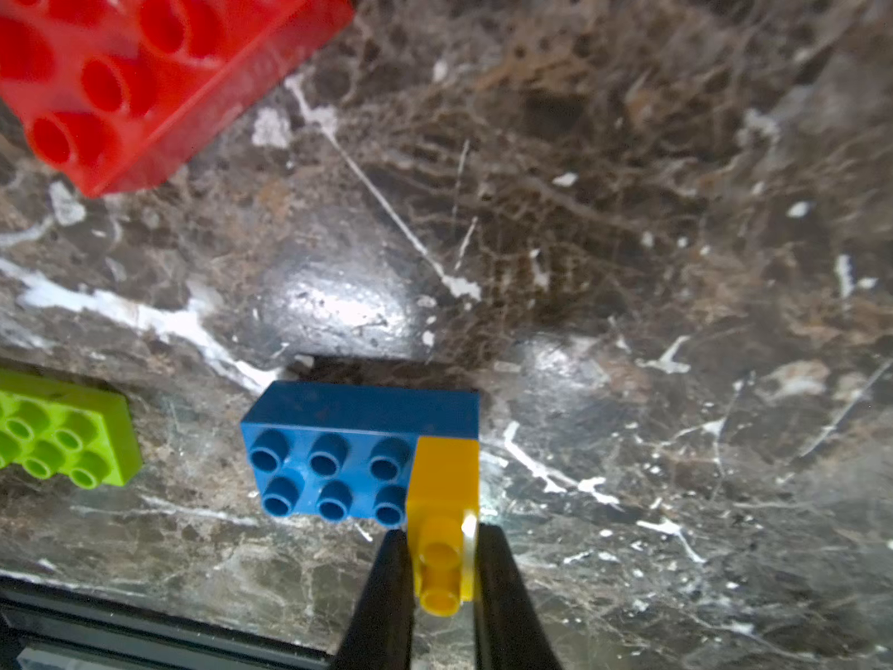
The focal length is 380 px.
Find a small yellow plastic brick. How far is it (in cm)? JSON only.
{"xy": [443, 484], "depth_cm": 8.3}
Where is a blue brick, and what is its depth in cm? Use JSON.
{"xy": [332, 438], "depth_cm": 9.9}
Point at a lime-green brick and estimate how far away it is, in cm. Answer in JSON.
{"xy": [8, 417], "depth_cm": 11.6}
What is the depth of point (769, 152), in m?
0.079
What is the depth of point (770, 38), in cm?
7.1
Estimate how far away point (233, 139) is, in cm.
8.8
